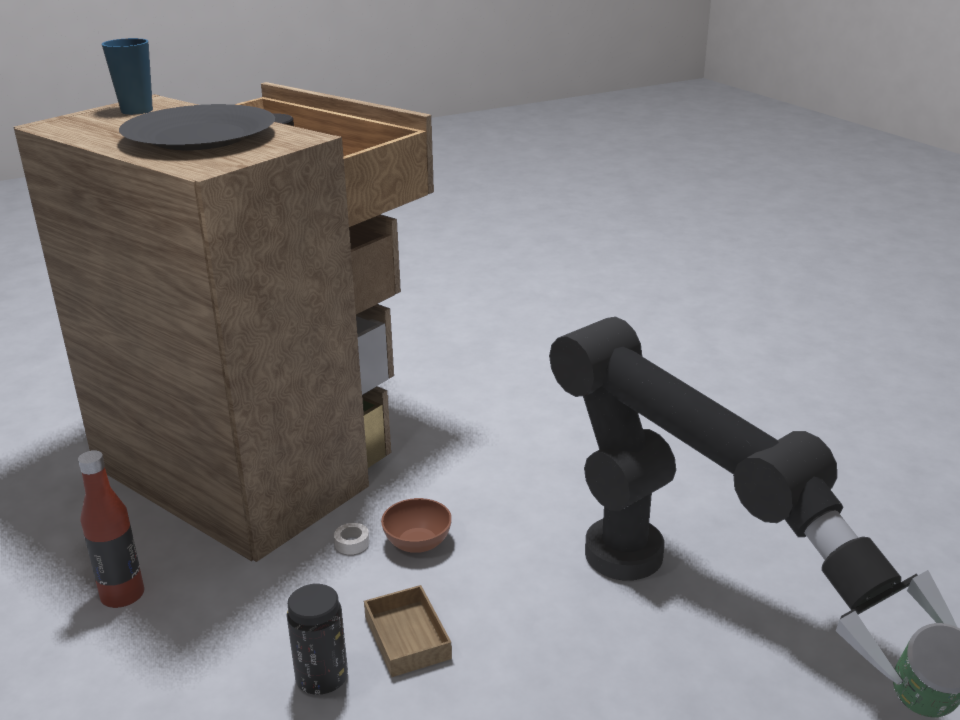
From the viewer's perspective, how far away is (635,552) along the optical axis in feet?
4.64

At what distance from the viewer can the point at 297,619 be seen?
1177 mm

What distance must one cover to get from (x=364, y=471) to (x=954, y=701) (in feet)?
2.95

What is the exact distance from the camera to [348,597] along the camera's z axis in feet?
4.56

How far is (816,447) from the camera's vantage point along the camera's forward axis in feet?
4.03

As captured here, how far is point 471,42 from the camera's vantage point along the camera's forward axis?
362.1 centimetres

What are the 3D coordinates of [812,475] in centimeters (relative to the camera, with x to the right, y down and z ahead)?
(40.3, 14.0, 120.3)

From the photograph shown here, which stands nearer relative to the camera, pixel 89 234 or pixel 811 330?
pixel 89 234

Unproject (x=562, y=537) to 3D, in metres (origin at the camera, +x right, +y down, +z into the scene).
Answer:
(0.125, 0.269, 1.501)

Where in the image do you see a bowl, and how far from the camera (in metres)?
[416,524], 1.520 metres

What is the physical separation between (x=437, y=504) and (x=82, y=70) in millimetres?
2217

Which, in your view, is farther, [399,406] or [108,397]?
[399,406]

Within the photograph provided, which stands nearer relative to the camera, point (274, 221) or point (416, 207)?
point (274, 221)

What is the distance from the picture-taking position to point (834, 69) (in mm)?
3571

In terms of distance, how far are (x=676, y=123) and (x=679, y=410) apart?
98.62 inches

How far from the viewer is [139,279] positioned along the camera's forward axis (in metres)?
1.35

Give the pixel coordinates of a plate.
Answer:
(197, 126)

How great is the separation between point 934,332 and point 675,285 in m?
0.56

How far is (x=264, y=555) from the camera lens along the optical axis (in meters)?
1.47
